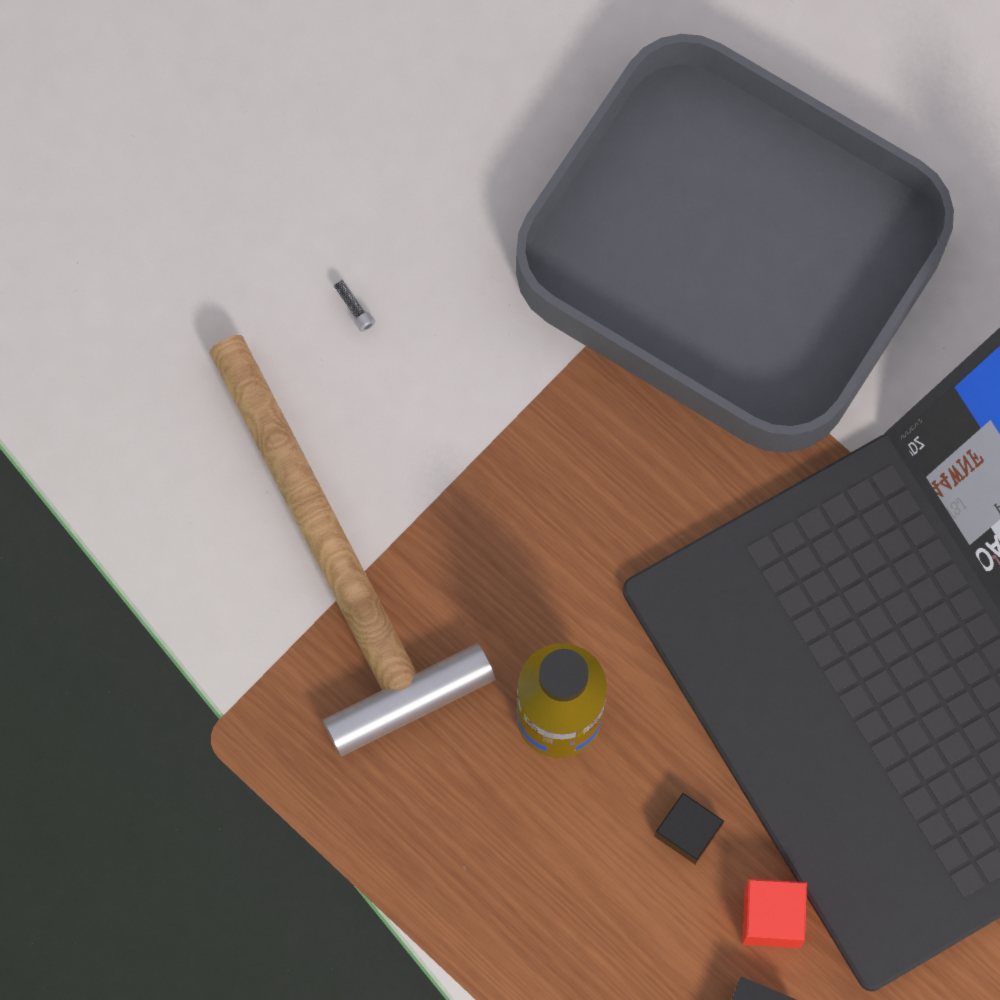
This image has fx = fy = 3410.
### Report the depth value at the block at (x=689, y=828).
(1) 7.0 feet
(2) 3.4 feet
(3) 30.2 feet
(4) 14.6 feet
(1)

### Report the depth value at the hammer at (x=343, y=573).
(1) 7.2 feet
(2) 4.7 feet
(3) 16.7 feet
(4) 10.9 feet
(1)

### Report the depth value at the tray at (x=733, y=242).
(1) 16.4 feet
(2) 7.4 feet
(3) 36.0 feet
(2)

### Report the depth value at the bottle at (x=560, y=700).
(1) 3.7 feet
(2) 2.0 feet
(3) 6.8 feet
(3)

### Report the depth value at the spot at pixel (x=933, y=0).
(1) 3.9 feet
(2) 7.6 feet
(2)

